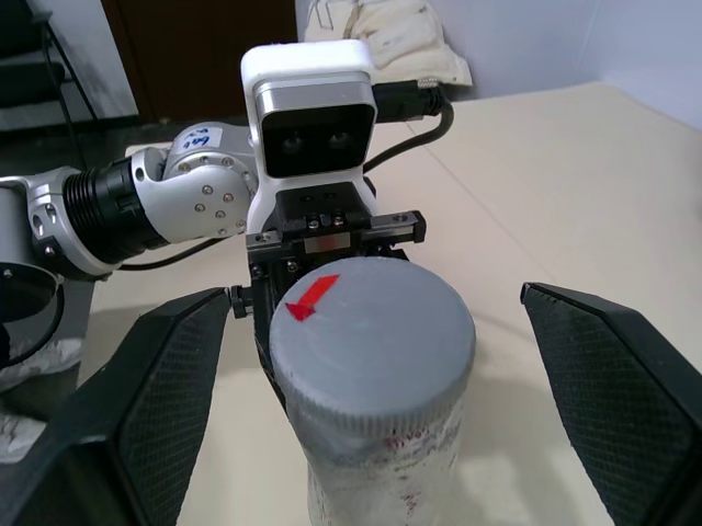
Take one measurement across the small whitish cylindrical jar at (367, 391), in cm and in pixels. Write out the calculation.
Physical span ≈ 3.8 cm
Edge pixels: (283, 391), (463, 391)
Span in the image = 463 − 283 = 180 px
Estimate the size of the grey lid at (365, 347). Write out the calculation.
Physical span ≈ 4.5 cm
Edge pixels: (271, 347), (474, 347)
Span in the image = 474 − 271 = 203 px
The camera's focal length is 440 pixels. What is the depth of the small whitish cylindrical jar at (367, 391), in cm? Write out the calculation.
Depth = focal length × physical span / span in the image = 440 × 3.8 / 180 = 9.3 cm
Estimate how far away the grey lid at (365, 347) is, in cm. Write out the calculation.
Depth = focal length × physical span / span in the image = 440 × 4.5 / 203 = 9.8 cm
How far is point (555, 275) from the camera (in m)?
0.411
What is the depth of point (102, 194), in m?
0.241
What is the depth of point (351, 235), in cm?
17.6
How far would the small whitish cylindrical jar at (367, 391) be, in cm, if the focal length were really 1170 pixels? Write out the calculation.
Depth = focal length × physical span / span in the image = 1170 × 3.8 / 180 = 24.7 cm
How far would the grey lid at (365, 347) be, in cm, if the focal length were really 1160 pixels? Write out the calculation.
Depth = focal length × physical span / span in the image = 1160 × 4.5 / 203 = 25.7 cm
